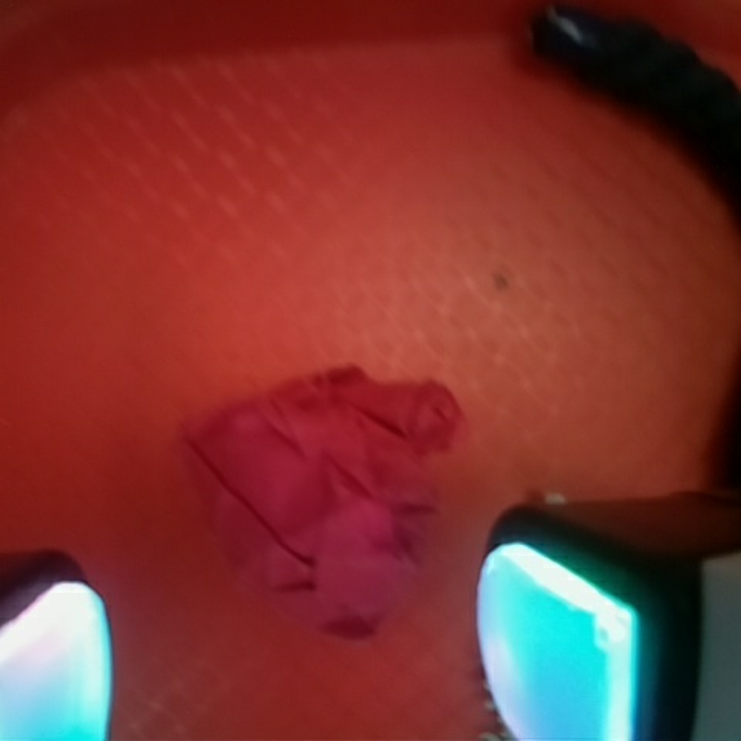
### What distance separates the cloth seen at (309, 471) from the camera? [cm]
The depth is 12.2cm.

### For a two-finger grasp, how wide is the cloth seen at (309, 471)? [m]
About 0.062m, judging by the image.

